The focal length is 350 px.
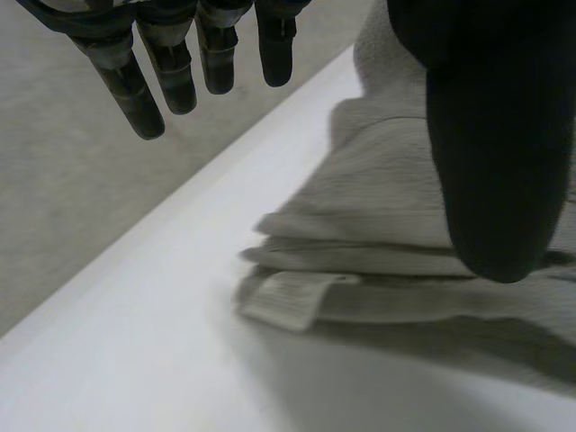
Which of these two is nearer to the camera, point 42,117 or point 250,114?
point 42,117

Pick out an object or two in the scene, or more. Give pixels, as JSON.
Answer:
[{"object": "label", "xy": [288, 298]}]

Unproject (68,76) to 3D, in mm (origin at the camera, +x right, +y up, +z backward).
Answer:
(-363, 235, -578)

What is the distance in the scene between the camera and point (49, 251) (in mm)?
595

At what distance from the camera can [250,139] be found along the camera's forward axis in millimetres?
685

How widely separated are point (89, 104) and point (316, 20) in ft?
1.722

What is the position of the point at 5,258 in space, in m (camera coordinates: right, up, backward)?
(-0.458, -0.064, -0.566)

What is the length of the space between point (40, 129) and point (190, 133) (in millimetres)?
244

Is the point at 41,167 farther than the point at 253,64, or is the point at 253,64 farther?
the point at 253,64

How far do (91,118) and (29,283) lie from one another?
29.8 centimetres

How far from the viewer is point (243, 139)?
0.710m

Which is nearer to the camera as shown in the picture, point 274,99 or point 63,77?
point 63,77

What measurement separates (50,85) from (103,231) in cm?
25.5

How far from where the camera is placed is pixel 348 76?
717 mm

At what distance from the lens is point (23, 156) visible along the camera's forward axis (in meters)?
0.561

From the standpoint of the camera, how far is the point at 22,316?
1.917ft

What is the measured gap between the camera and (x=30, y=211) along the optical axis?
575 millimetres

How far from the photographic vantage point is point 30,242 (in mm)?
580
